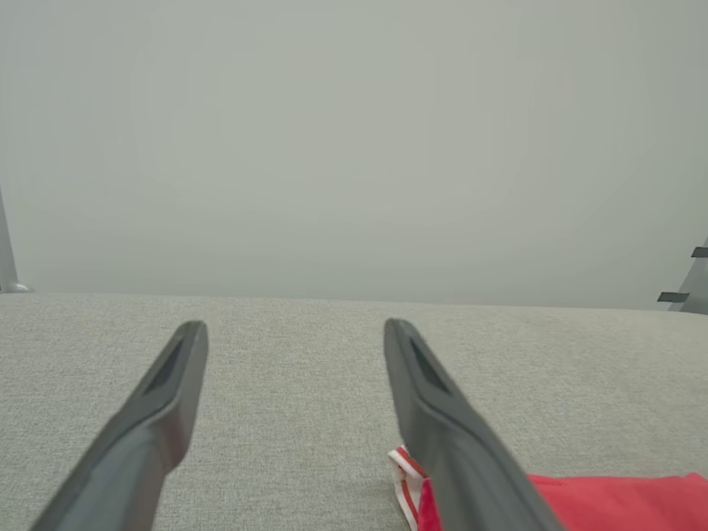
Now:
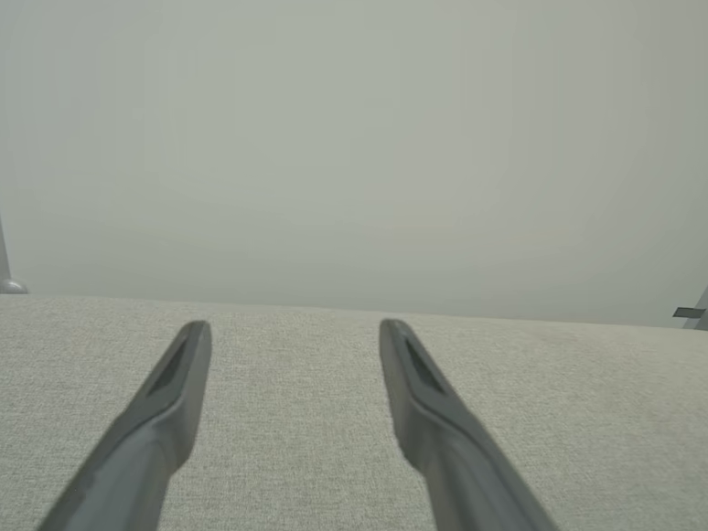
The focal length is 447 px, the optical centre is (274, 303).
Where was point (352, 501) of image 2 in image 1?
[348, 464]
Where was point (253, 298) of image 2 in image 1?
[252, 294]
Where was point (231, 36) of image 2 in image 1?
[225, 43]
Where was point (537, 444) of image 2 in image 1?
[517, 413]
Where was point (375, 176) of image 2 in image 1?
[365, 173]
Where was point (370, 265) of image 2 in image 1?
[364, 259]
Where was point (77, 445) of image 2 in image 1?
[97, 422]
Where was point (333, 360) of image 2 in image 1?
[329, 344]
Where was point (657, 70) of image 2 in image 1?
[631, 65]
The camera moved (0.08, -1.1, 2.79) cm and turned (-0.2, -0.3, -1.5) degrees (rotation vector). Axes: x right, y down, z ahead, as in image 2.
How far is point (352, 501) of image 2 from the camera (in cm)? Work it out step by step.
Match in image 1: (348, 464)
Lens distortion: small
Without the rotation = (348, 464) rotated by (0.2, 0.3, 1.5) degrees = (346, 464)
Parallax in y = 464 - 501 = -37 px
Pixels from centre = 464 - 303 = 161 px
Depth = (focal length × move down - pixels from centre × move ahead) / parallax = (447 × (-1.1) - 161 × 2.79) / (-37) = (-491.7 - 449.19) / (-37) = -940.89 / (-37) = 25.4 cm
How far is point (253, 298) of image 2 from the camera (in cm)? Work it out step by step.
Match in image 1: (252, 294)
Lens distortion: small
Without the rotation = (252, 294) rotated by (0.2, 0.3, 1.5) degrees = (255, 292)
Parallax in y = 292 - 298 = -6 px, too small to triangulate
Depth ≈ 72.1 cm
